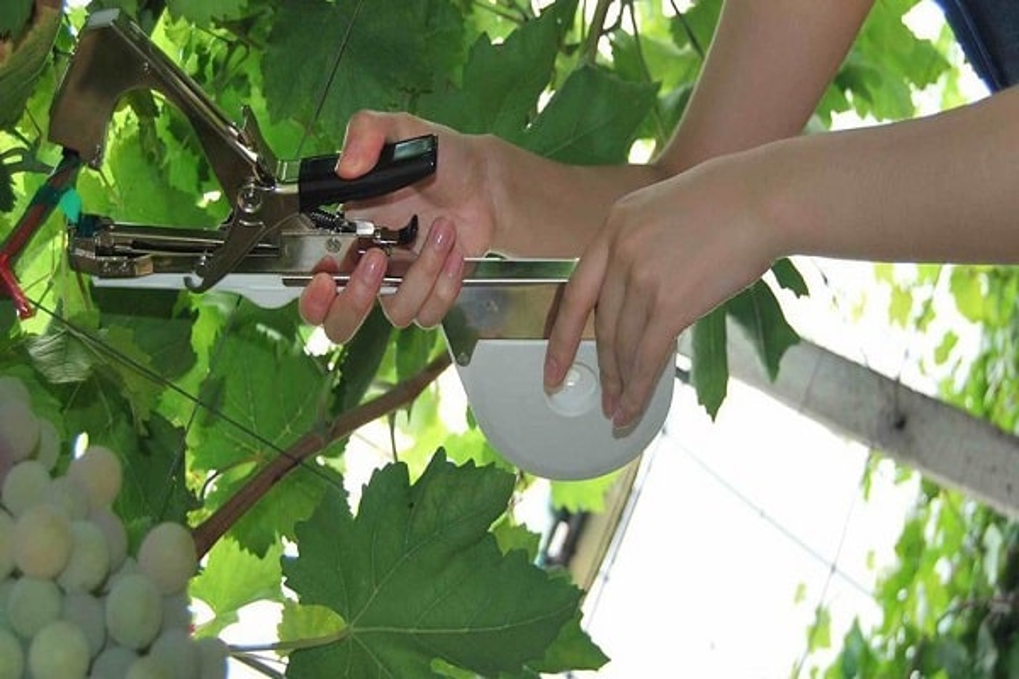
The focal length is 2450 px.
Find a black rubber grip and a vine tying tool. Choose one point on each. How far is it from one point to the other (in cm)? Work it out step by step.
Black rubber grip: at (374, 180), depth ≈ 108.3 cm
Vine tying tool: at (315, 235), depth ≈ 109.6 cm
Gap across the image ≈ 3.6 cm
Depth gap = 109.6 - 108.3 = 1.3 cm
Straight-line distance = √(gap across the image² + depth gap²) = √(3.6² + 1.3²) = 3.8 cm
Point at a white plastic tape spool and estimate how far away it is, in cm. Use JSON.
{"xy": [557, 415], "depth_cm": 116.5}
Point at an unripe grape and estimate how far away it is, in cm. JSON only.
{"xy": [41, 542], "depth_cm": 90.1}
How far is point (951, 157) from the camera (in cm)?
104.9
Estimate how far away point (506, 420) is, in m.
1.165
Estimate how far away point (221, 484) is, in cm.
141.0
